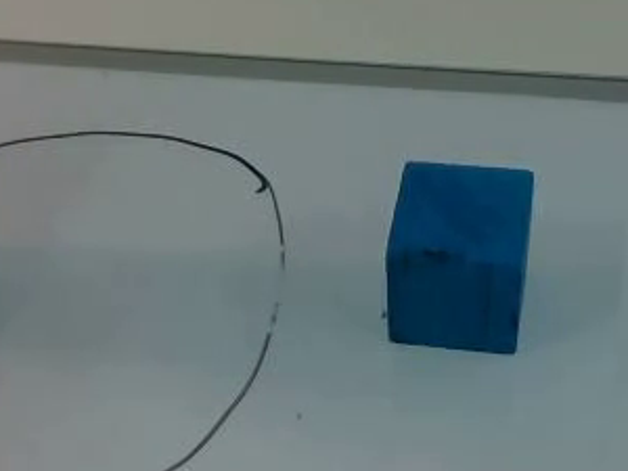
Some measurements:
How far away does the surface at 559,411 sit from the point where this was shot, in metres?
0.450 m

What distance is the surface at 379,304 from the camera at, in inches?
19.5 in

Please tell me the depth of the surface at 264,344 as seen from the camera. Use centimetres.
48.5 cm

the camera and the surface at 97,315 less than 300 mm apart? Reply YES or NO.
NO

